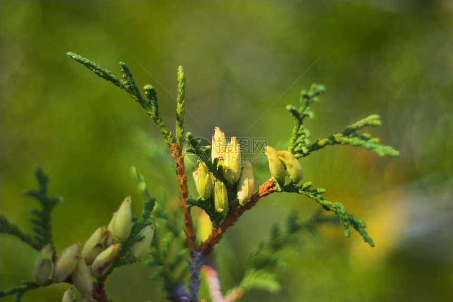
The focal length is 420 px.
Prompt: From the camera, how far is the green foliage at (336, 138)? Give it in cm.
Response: 8.4 centimetres

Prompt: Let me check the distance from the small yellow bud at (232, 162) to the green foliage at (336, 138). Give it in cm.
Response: 2.2 centimetres

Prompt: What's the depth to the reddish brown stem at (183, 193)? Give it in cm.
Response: 9.3 centimetres

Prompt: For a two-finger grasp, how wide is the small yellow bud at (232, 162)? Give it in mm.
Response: 4 millimetres

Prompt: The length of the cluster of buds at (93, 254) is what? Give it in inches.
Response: 1.0 inches

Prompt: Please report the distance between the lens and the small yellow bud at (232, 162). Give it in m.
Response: 0.088 metres

